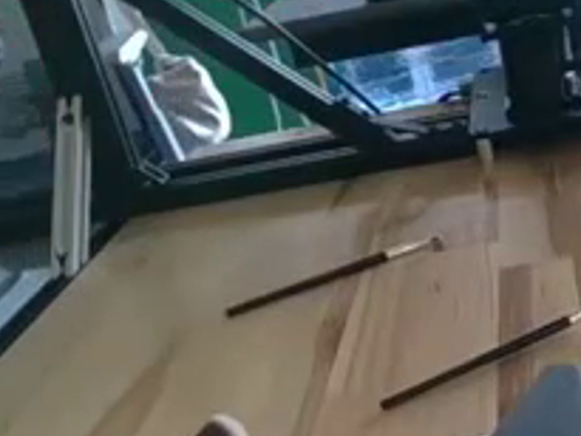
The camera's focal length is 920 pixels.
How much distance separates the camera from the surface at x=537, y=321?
462 millimeters.
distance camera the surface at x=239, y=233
710 millimeters.
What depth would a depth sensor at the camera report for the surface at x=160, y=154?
825 millimeters.
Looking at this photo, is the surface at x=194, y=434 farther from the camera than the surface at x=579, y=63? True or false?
False.
